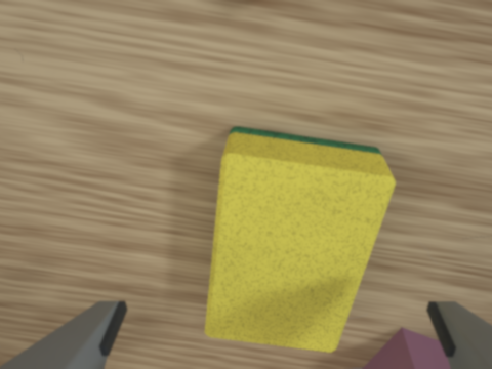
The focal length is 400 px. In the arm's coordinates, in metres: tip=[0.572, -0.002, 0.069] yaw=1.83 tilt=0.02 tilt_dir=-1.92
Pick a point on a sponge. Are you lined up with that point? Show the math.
Sponge: pixel (292, 237)
Spot straight below the gripper: (277, 249)
Offset right in the picture ≈ 0.006 m
Offset up in the picture ≈ 0.006 m
Picture right, in the arm's axes = (cos(yaw), sin(yaw)) = (cos(1.83), sin(1.83)) = (-0.256, 0.967)
Picture up, in the arm's axes = (-sin(yaw), cos(yaw)) = (-0.967, -0.256)
Move = offset right × picture right + offset up × picture up = 0.006 × (-0.256, 0.967) + 0.006 × (-0.967, -0.256) = (-0.007, 0.004) m
Goal = tip + move = (0.572, -0.002) + (-0.007, 0.004) = (0.565, 0.002) m
Distance to move = √((-0.007)² + 0.004²) = 0.008 m
Lined up (within 0.02 m)? 0.008 < 0.02, so yes
